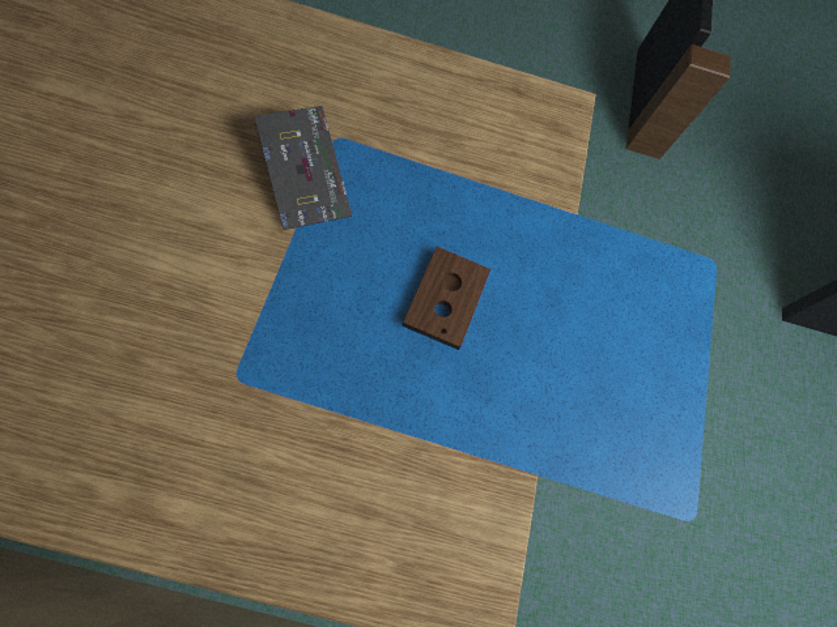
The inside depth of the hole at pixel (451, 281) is 1.0 centimetres.
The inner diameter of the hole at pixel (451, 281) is 2.9 centimetres.
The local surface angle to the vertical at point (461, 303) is 90 degrees.
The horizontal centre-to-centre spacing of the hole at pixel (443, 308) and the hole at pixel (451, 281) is 4.3 centimetres.
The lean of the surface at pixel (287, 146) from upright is 78 degrees.
